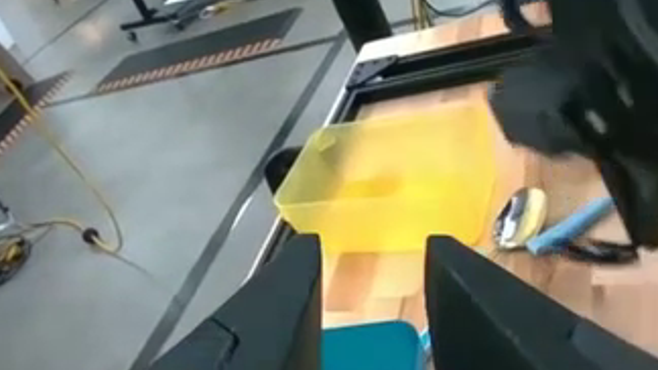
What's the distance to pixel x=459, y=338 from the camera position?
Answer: Roughly 0.089 m.
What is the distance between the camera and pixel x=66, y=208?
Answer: Around 3.020 m.
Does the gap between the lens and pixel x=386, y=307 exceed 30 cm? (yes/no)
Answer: Yes.
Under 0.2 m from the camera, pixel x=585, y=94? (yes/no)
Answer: No.
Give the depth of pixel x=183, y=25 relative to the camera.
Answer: It's 4.615 m away.
